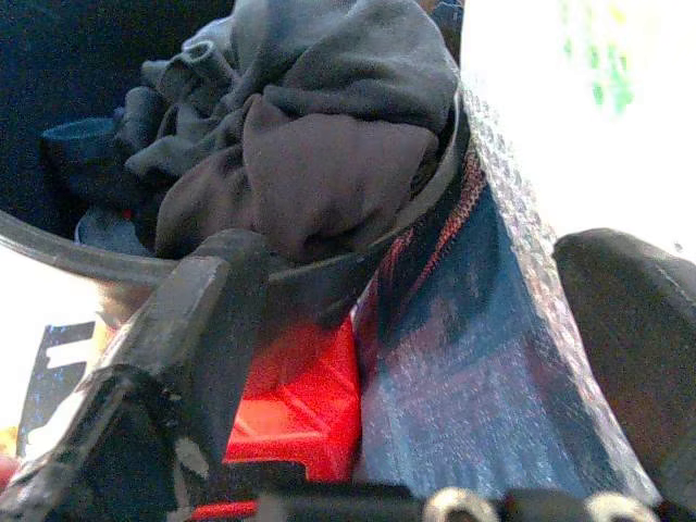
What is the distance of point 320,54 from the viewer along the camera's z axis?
0.657 ft

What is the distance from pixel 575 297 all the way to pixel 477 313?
148 mm

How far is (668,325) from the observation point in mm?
68

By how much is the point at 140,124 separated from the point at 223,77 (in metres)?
0.06

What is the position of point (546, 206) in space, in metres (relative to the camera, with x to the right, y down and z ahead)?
(0.070, -0.017, 0.155)

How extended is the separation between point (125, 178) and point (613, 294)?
255mm

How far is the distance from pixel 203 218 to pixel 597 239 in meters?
0.15

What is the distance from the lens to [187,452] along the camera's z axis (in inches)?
2.50

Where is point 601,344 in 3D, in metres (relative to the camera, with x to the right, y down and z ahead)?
(0.050, 0.017, 0.086)

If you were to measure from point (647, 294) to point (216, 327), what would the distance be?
6.9cm

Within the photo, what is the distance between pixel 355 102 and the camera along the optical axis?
199 mm

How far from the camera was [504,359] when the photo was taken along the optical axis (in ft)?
0.71

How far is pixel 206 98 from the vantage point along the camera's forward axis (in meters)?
0.24

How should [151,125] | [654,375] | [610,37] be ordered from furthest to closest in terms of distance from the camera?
[151,125]
[610,37]
[654,375]

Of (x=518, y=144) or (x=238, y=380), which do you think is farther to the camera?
(x=518, y=144)

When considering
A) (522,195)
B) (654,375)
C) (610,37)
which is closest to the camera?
(654,375)

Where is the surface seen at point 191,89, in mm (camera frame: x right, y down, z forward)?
(-85, -91, 240)

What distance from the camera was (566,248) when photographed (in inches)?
3.86

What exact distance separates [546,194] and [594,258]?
74 mm

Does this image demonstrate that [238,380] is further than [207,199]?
No

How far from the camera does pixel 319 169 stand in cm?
17.5

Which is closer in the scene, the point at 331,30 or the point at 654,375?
the point at 654,375

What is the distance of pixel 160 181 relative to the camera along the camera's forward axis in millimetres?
229
